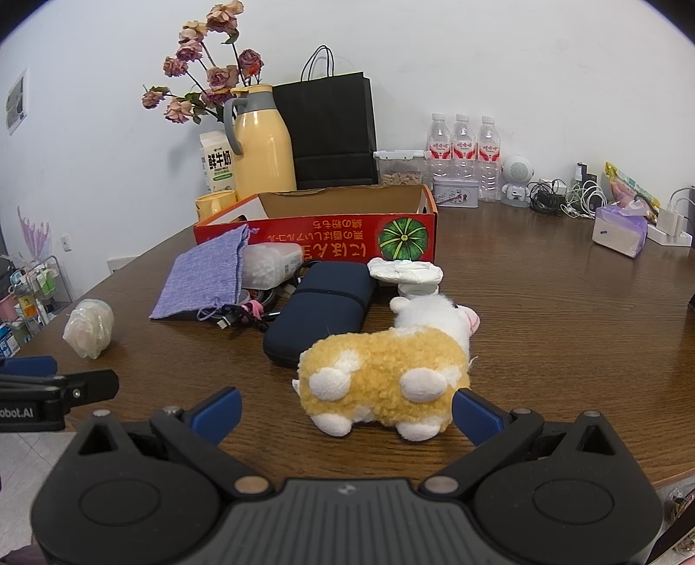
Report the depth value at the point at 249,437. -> Maybe 194 millimetres.
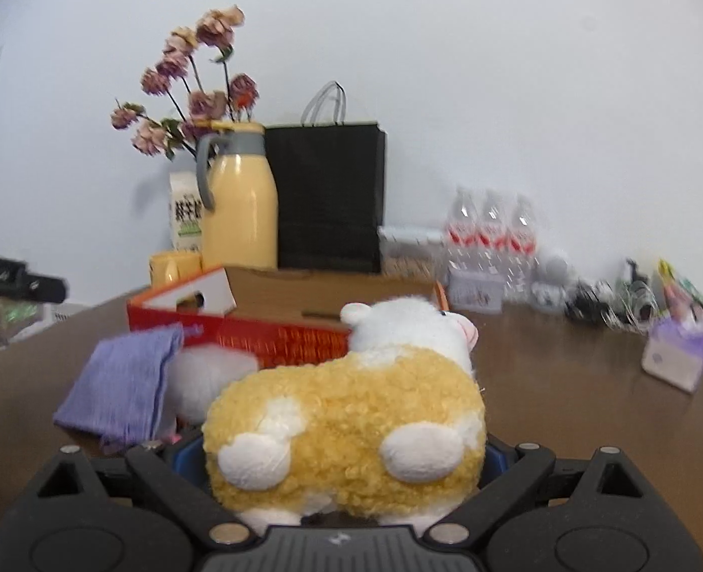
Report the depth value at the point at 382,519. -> Maybe 84 millimetres.
